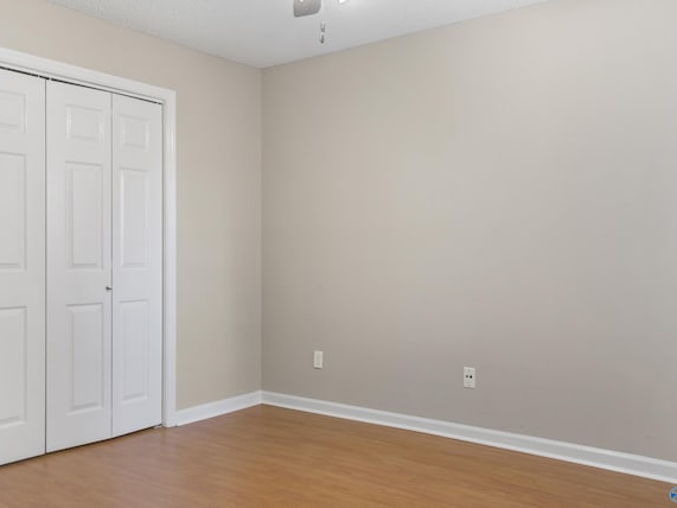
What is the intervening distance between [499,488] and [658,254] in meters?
1.45

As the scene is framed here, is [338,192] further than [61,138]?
Yes

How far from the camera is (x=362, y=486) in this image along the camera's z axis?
9.95 ft

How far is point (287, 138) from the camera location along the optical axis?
468cm

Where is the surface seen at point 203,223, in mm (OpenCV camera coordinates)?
(-973, -218, 4382)

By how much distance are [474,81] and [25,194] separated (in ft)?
8.89

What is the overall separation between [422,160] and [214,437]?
2.23 meters

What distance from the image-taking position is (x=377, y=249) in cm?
418

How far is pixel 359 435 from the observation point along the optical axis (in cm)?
390

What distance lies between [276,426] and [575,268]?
218 cm

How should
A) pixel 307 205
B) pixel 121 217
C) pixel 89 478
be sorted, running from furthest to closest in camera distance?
pixel 307 205
pixel 121 217
pixel 89 478

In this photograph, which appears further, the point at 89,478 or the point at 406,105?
the point at 406,105

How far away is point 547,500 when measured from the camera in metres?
2.83

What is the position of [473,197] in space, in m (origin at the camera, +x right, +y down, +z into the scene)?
(0.84, -0.35, 3.75)

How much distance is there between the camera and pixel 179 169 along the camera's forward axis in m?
4.21

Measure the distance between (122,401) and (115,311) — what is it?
58 centimetres

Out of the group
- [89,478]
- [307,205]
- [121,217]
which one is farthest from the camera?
[307,205]

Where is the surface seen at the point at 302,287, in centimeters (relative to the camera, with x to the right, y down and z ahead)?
(-27, 26, 458)

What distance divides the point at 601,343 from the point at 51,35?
3.54 m

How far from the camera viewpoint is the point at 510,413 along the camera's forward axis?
3.60m

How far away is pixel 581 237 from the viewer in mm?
3358

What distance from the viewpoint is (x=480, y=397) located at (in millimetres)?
3717

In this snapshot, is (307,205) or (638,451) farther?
(307,205)
